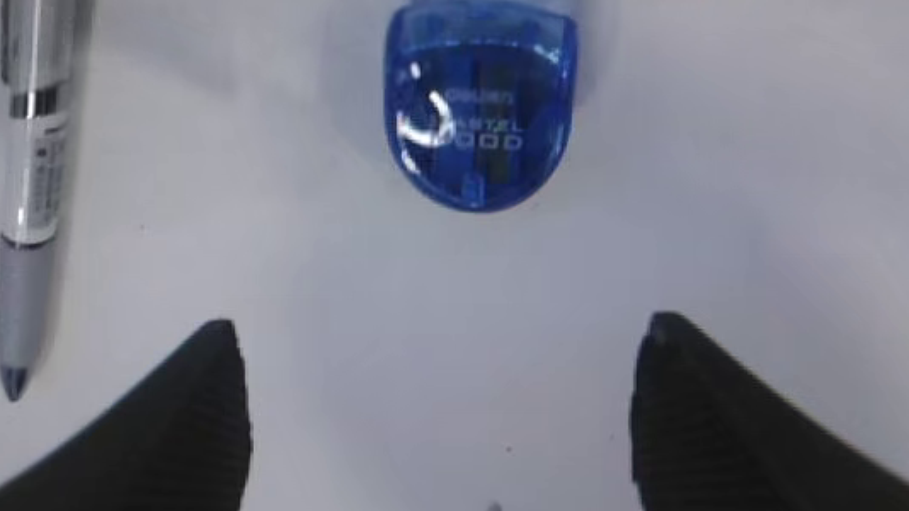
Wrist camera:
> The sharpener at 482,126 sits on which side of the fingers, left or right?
right
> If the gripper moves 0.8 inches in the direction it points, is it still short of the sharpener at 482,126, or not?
yes
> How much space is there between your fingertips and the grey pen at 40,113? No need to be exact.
about 4 inches
